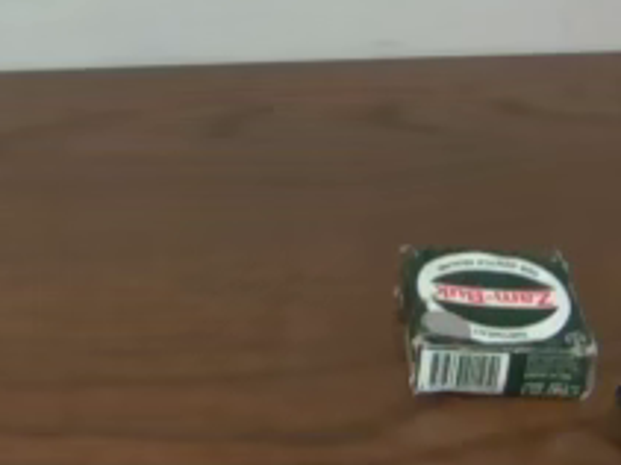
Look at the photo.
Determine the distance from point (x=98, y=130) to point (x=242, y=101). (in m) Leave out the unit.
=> 0.090
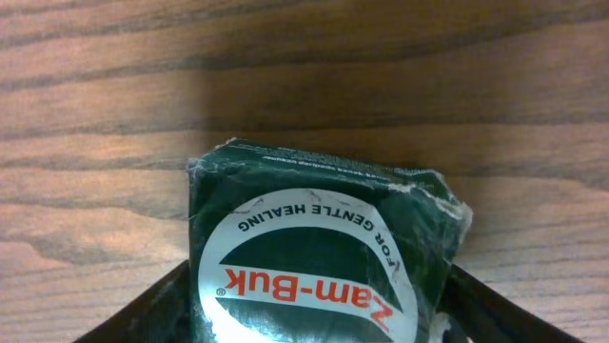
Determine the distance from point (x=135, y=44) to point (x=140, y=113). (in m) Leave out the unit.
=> 0.020
